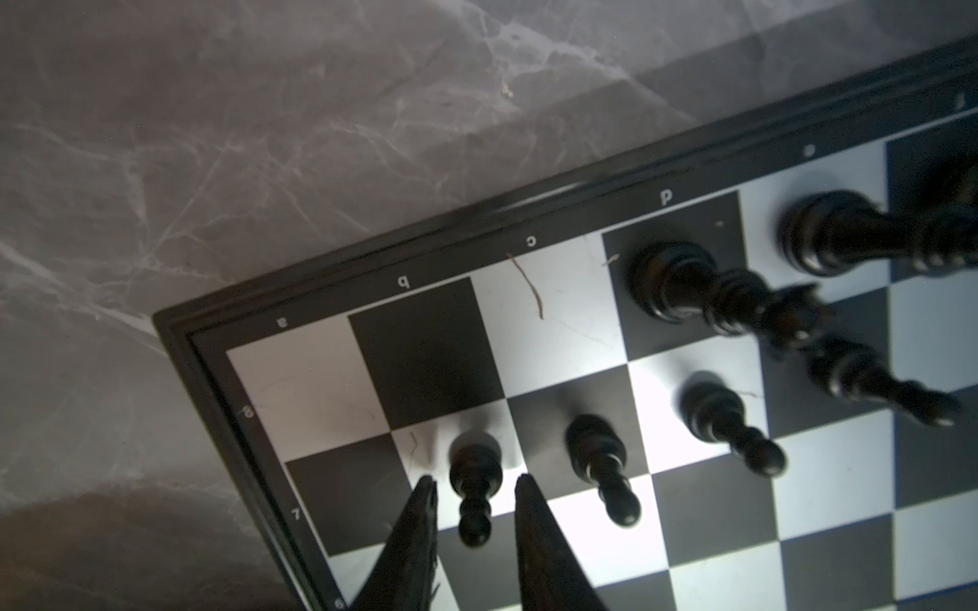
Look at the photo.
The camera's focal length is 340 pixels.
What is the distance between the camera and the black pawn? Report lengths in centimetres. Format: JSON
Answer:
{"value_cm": 9.2}
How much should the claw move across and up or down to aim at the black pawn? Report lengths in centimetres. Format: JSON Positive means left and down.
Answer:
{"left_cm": 0.0, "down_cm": -0.2}
